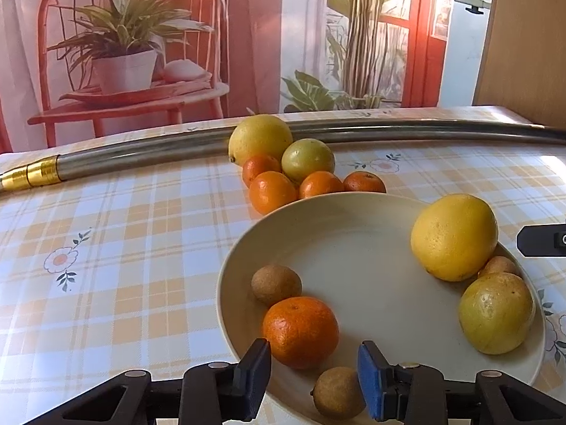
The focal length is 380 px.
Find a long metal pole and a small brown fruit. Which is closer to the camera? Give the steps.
Long metal pole: at (171, 148), depth: about 36.5 cm
Small brown fruit: at (275, 282), depth: about 21.2 cm
Compare the depths: 21.2 < 36.5
Closer: small brown fruit
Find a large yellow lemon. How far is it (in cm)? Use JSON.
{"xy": [455, 234], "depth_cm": 21.9}
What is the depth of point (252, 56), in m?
0.704
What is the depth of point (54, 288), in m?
0.230
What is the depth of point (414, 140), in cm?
44.4
